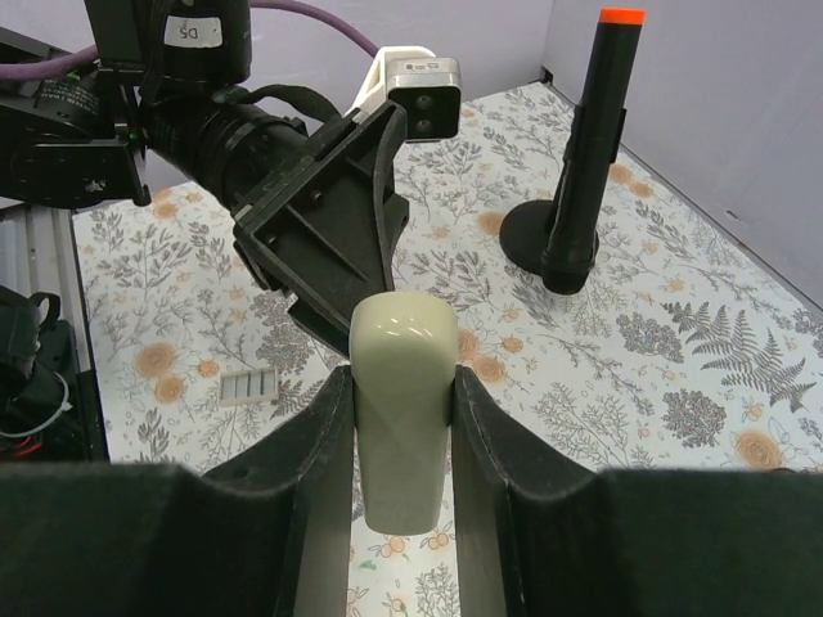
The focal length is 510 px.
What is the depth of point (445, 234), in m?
0.606
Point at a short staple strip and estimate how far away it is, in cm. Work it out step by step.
Pixel: (251, 387)
Endpoints: (219, 390), (277, 383)
Span in the image = √((277 - 219)² + (390 - 383)²) = 58 px
Actual span ≈ 5.5 cm
Depth = focal length × actual span / span in the image = 510 × 5.5 / 58 = 48.4 cm
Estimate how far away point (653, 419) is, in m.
0.468
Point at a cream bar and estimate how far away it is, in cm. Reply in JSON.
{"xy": [401, 411], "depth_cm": 13.4}
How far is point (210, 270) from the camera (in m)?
0.571
